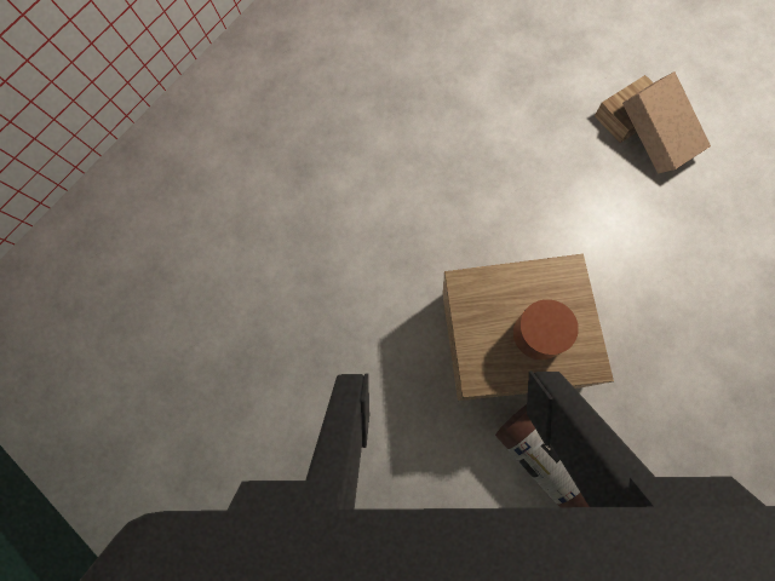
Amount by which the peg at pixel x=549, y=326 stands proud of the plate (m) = 0.034
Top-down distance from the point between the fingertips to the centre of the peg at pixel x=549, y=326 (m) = 0.103
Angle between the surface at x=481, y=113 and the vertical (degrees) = 90
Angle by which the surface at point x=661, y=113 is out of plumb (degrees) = 66
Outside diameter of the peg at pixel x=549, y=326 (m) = 0.043
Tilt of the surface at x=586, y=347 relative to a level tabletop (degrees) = 0
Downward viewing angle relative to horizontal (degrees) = 73
